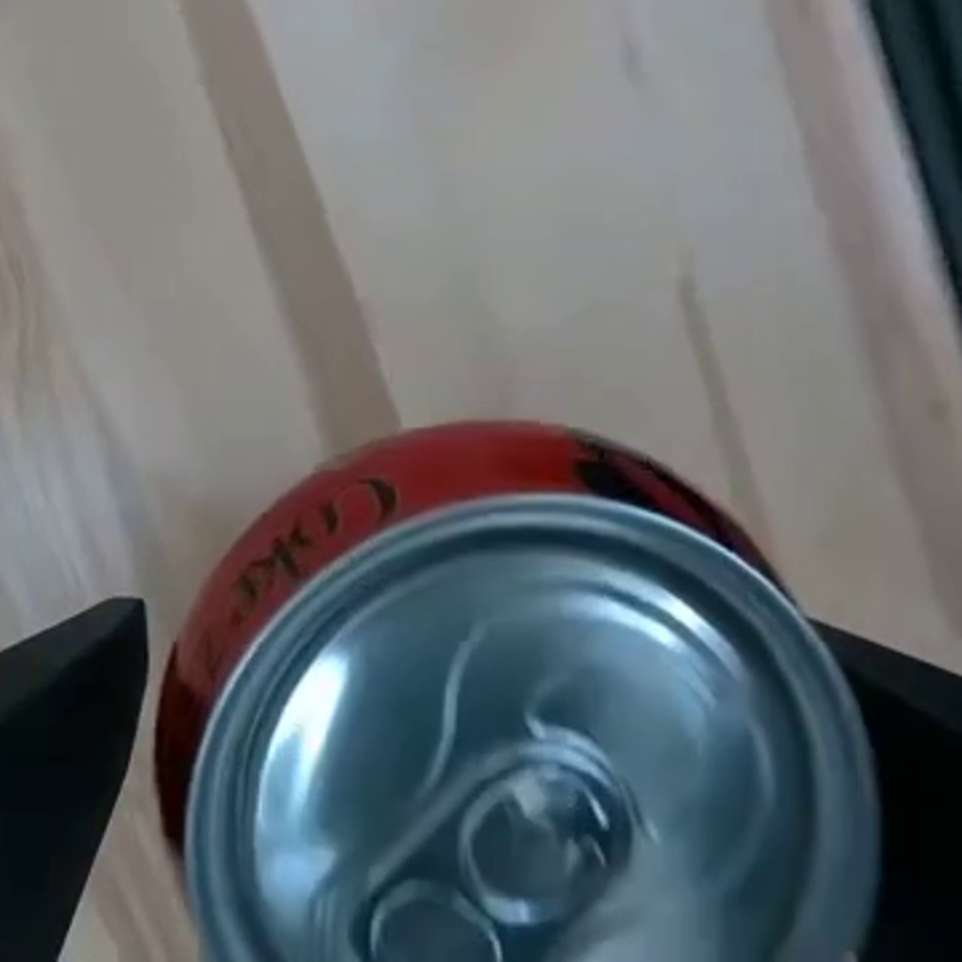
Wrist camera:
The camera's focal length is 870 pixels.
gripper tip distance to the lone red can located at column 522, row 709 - 1.4 in
